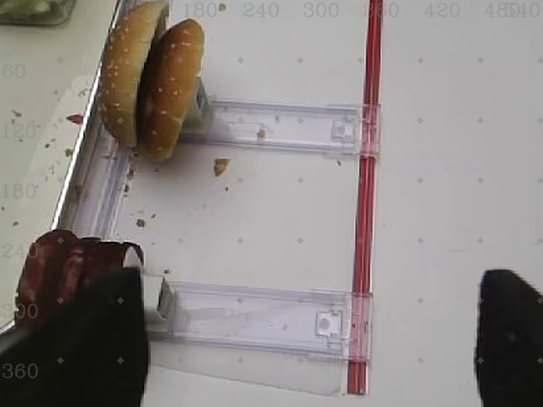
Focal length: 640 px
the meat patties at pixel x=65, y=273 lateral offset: Left 12.6cm
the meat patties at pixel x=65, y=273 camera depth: 33.5cm
